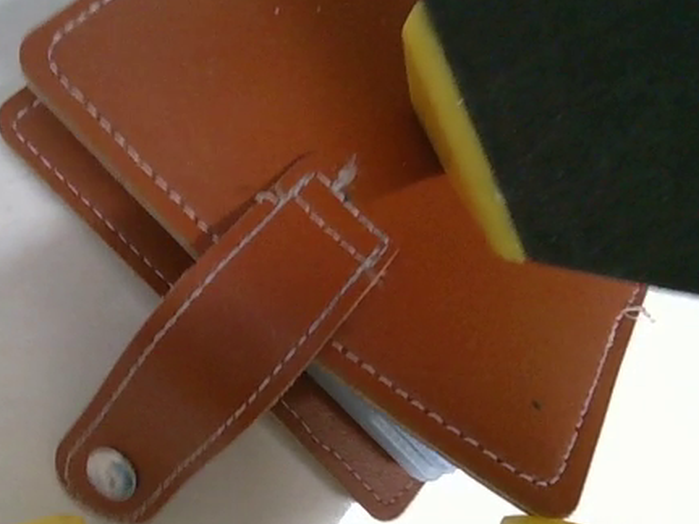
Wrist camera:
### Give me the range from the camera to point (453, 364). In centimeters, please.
It's about 10.2 centimeters away.

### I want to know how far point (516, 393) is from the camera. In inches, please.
Estimated at 4.1 inches.

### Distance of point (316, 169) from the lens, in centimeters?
9.9 centimeters, roughly.

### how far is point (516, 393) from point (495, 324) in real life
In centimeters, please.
Estimated: 1.2 centimeters.

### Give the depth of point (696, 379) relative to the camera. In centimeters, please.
It's 15.8 centimeters away.

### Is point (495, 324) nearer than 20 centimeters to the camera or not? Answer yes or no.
yes

